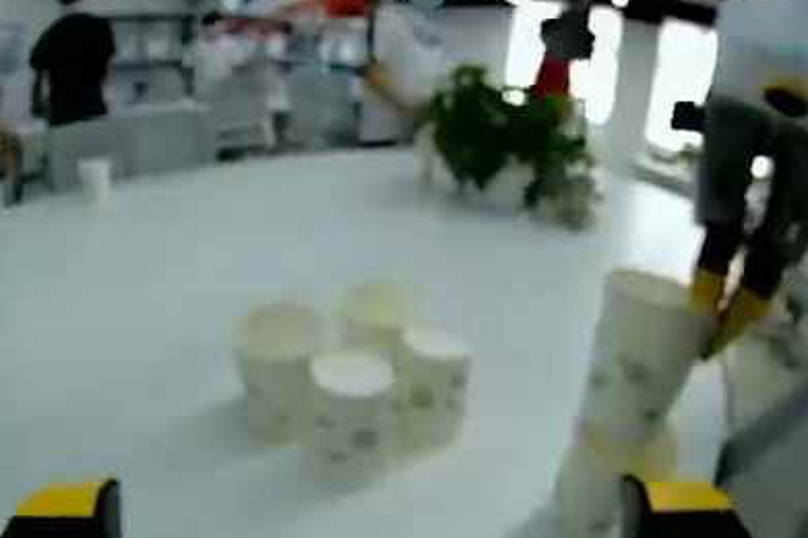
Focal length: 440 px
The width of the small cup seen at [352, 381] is 4.6 centimetres.
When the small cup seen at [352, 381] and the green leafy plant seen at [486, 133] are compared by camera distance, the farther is the green leafy plant.
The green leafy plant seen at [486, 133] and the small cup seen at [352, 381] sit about 68.9 centimetres from each other.
